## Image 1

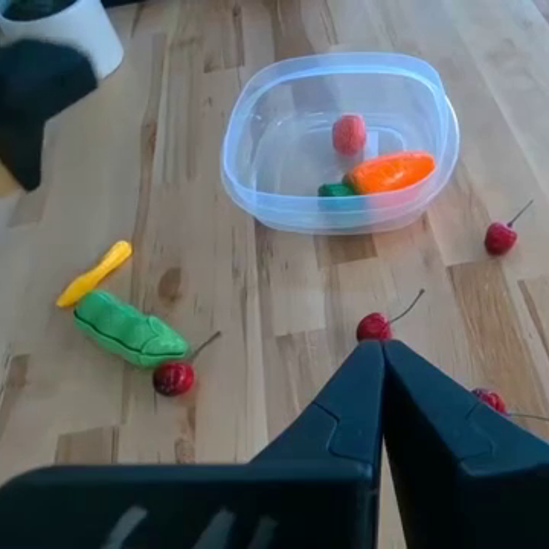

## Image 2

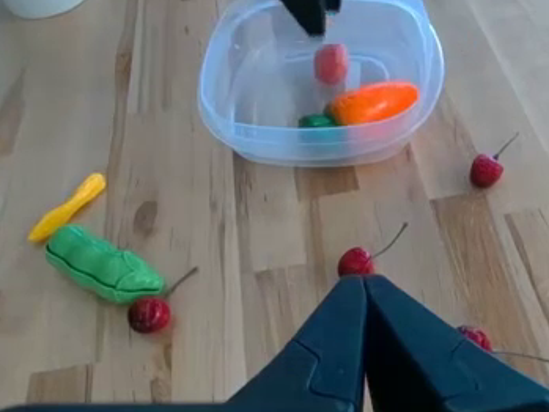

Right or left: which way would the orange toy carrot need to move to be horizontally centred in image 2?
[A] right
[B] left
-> B
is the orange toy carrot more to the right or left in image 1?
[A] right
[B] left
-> A
